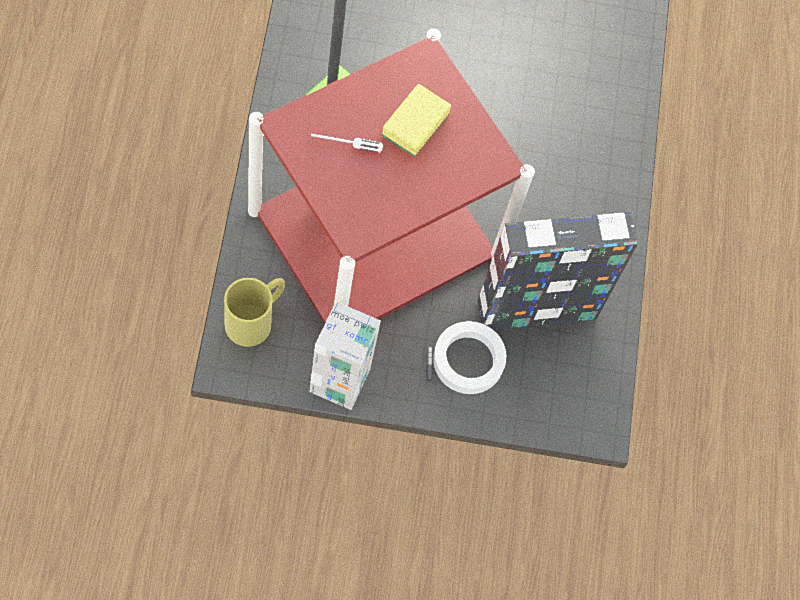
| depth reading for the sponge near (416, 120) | 223 cm |
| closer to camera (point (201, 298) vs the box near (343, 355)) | The box near (343, 355) |
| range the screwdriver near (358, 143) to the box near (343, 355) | 30 cm |
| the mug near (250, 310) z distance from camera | 244 cm |
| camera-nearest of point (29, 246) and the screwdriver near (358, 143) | The screwdriver near (358, 143) |
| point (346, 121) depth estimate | 225 cm |
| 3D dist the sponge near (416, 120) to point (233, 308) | 43 cm |
